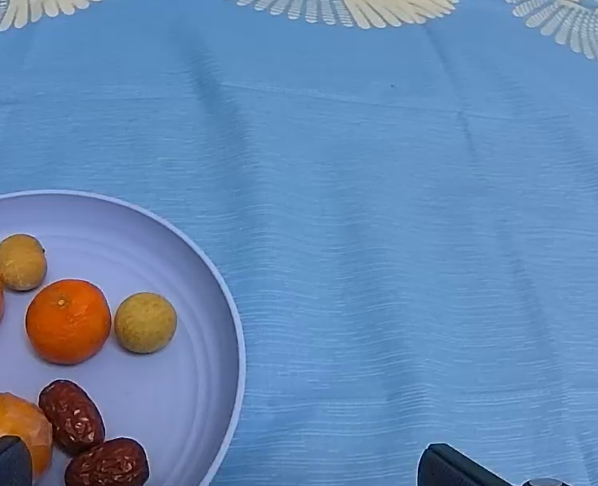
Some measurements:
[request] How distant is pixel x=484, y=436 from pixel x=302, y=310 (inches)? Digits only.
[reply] 4.0
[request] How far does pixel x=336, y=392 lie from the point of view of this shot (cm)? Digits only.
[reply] 25.1
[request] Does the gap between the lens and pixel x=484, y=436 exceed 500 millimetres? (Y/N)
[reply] N.
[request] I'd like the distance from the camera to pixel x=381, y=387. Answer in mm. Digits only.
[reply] 255
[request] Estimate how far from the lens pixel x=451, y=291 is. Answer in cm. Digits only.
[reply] 29.6
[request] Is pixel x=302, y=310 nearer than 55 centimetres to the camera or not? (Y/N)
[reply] Y.
